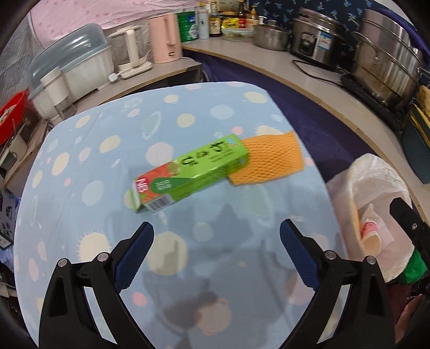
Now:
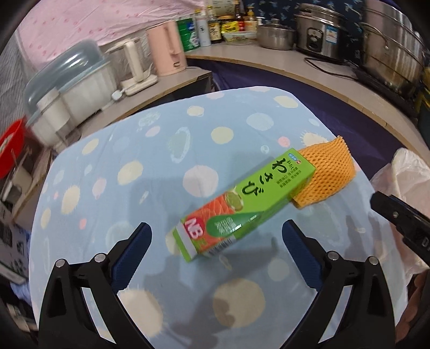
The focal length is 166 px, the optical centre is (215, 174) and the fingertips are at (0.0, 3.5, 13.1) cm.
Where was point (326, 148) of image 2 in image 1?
[273, 138]
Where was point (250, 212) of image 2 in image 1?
[183, 177]
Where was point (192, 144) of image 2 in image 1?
[160, 125]
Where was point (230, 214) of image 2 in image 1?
[168, 177]
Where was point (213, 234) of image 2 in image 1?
[154, 191]
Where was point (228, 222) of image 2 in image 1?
[166, 183]
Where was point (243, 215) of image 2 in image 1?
[177, 179]
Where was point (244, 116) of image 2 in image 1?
[210, 106]
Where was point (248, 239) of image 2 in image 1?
[185, 201]
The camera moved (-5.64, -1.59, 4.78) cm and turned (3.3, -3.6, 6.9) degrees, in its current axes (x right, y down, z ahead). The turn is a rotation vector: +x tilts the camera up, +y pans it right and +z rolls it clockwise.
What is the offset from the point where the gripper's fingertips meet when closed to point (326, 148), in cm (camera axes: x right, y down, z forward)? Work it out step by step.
Same point in image 1: (273, 138)
Lens distortion: too large to triangulate
Depth ≈ 19.1 cm
Right of the camera ≈ 15.4 cm
Down from the camera ≈ -3.6 cm
From the fingertips = (right, down, depth) - fingertips = (15.4, -3.6, 19.1) - (0.0, 3.5, 13.1) = (15.4, -7.1, 6.0) cm
Is that point where the fingertips would close? no
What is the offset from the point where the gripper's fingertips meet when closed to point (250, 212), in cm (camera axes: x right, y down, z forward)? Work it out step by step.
Same point in image 1: (183, 177)
Lens distortion: small
Without the rotation = (183, 177) rotated by (-3.3, 3.6, -6.9) degrees = (195, 190)
Shift in x = 195 - 250 = -55 px
Pixels from centre = 195 - 215 = -20 px
Depth = (focal length × move right - pixels from centre × move ahead) / shift = (166 × (-5.64) - (-20) × 4.78) / (-55) = (-936.24 - (-95.6)) / (-55) = -840.64 / (-55) = 15.3 cm
Right of the camera ≈ 3.4 cm
Down from the camera ≈ 3.7 cm
From the fingertips = (right, down, depth) - fingertips = (3.4, 3.7, 15.3) - (0.0, 3.5, 13.1) = (3.4, 0.2, 2.2) cm
Is that point where the fingertips would close? no
